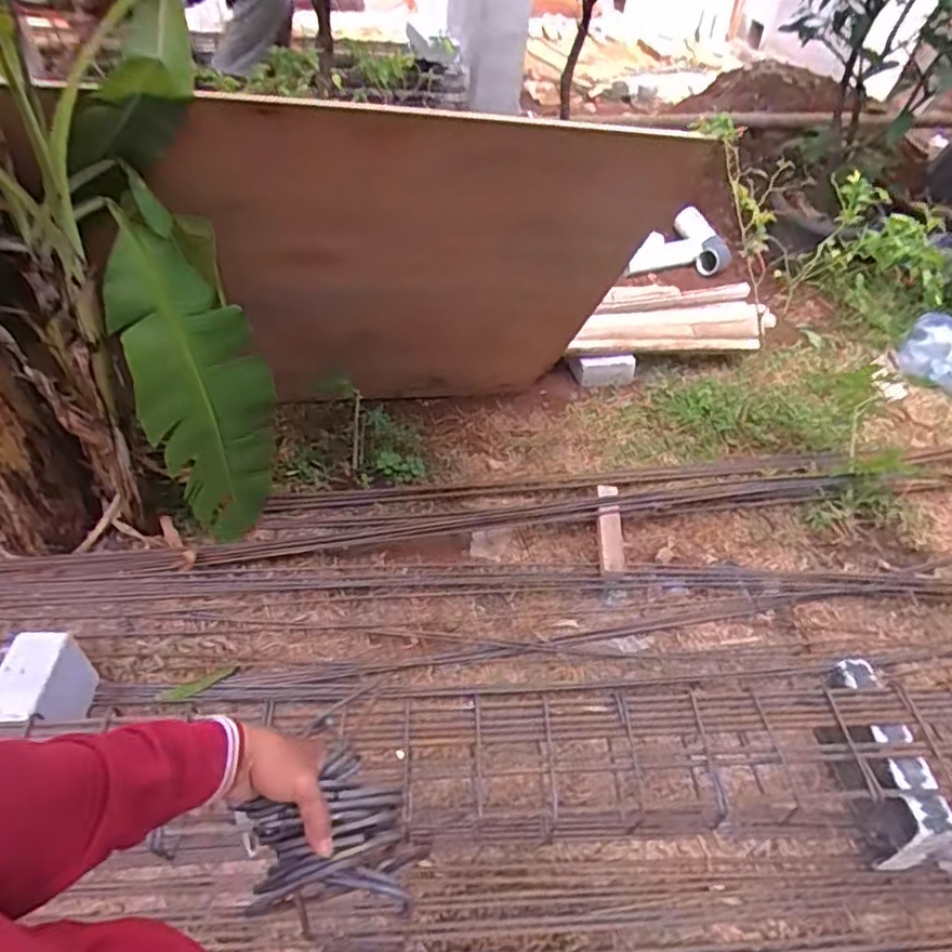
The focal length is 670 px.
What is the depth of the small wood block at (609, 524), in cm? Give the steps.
Endpoints: (606, 485), (613, 572)
Physical size ≈ 24.7 cm
Size in pixels = √((613 - 606)² + (572 - 485)²) = 87 px
Distance = focal length · physical size / size in pixels = 670 · 24.7 / 87 = 190.2 cm
